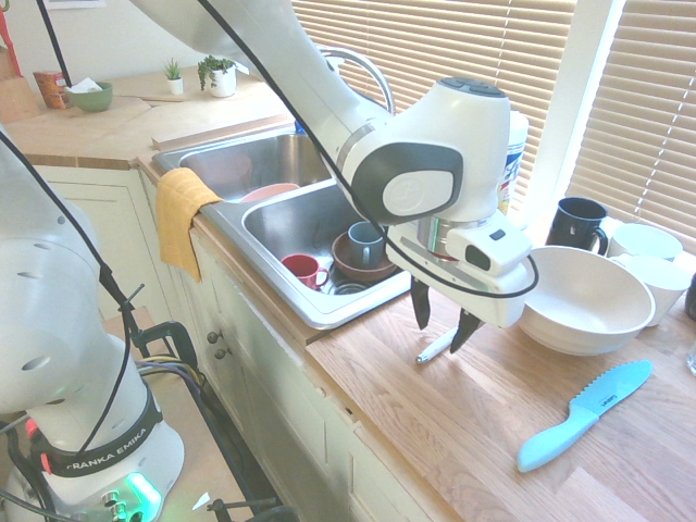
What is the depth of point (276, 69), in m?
0.408
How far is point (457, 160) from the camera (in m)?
0.394
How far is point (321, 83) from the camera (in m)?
0.437
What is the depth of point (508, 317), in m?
0.468
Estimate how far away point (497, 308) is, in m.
0.473
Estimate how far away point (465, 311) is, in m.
0.529
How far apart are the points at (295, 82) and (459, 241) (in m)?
0.234
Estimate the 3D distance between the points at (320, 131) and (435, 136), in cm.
13.8
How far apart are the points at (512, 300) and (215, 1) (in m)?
0.382
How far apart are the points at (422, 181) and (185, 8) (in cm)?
22.5
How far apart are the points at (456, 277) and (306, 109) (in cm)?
25.5
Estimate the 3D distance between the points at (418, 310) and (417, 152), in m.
0.286
